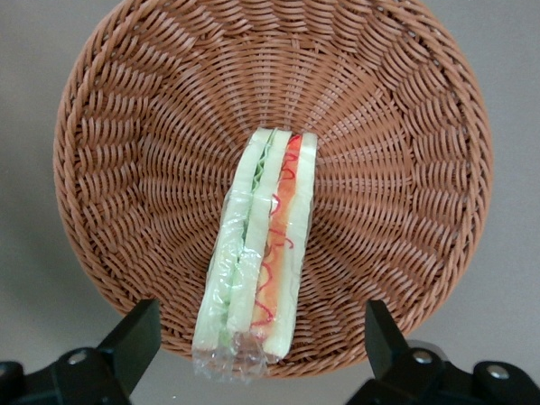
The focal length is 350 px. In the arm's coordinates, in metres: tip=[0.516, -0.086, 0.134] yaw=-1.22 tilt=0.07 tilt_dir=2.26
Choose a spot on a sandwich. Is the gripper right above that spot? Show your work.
Sandwich: at (262, 243)
Where the gripper would land: (271, 282)
Offset right in the picture ≈ -0.006 m
Offset up in the picture ≈ 0.018 m
Picture right, in the arm's axes = (cos(yaw), sin(yaw)) = (cos(-1.22), sin(-1.22)) = (0.344, -0.939)
Picture up, in the arm's axes = (-sin(yaw), cos(yaw)) = (0.939, 0.344)
Move = offset right × picture right + offset up × picture up = -0.006 × (0.344, -0.939) + 0.018 × (0.939, 0.344) = (0.015, 0.012) m
Target = tip + move = (0.516, -0.086) + (0.015, 0.012) = (0.531, -0.074) m
Distance to move = √(0.015² + 0.012²) = 0.019 m
Lined up (within 0.02 m)? 0.019 < 0.02, so yes
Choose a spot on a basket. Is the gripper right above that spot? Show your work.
Basket: at (387, 107)
Where the gripper would land: (271, 282)
Offset right in the picture ≈ 0.076 m
Offset up in the picture ≈ 0.096 m
Picture right, in the arm's axes = (cos(yaw), sin(yaw)) = (cos(-1.22), sin(-1.22)) = (0.344, -0.939)
Picture up, in the arm's axes = (-sin(yaw), cos(yaw)) = (0.939, 0.344)
Move = offset right × picture right + offset up × picture up = 0.076 × (0.344, -0.939) + 0.096 × (0.939, 0.344) = (0.116, -0.038) m
Target = tip + move = (0.516, -0.086) + (0.116, -0.038) = (0.632, -0.124) m
Distance to move = √(0.116² + (-0.038)²) = 0.122 m
Lined up (within 0.02 m)? 0.122 ≥ 0.02, so no
